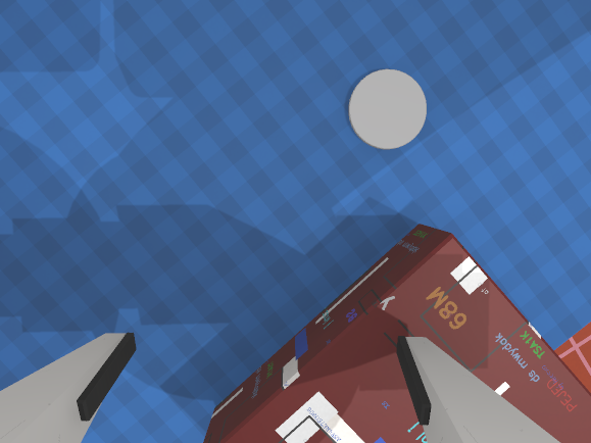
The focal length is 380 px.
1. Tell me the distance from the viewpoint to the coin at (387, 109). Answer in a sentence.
The distance from the camera to the coin at (387, 109) is 11.3 cm.
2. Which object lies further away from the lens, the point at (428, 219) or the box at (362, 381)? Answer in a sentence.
Between the point at (428, 219) and the box at (362, 381), the object deeper in the scene is the point at (428, 219).
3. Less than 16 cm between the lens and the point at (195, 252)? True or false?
true
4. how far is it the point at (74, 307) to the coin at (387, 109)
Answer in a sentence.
From the point at (74, 307) to the coin at (387, 109) it is 11.4 cm.
